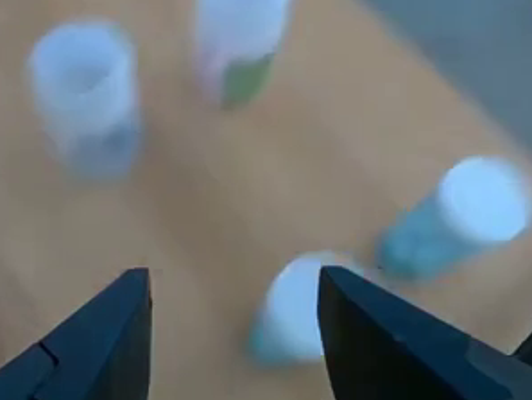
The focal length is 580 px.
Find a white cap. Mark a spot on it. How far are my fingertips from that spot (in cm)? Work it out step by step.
Where the fingertips would meet: pixel (245, 290), depth ≈ 10.9 cm
White cap: pixel (482, 192), depth ≈ 16.9 cm
Forward = object depth - fingertip depth = 16.9 - 10.9 = 6.0 cm
Right of the fingertips ≈ 7.5 cm
Down from the fingertips ≈ -1.8 cm
Distance = √(forward² + right² + down²) = √(6.0² + 7.5² + (-1.8)²) = 9.8 cm
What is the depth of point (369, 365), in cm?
8.3
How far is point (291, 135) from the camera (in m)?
0.24
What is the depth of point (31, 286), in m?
0.21
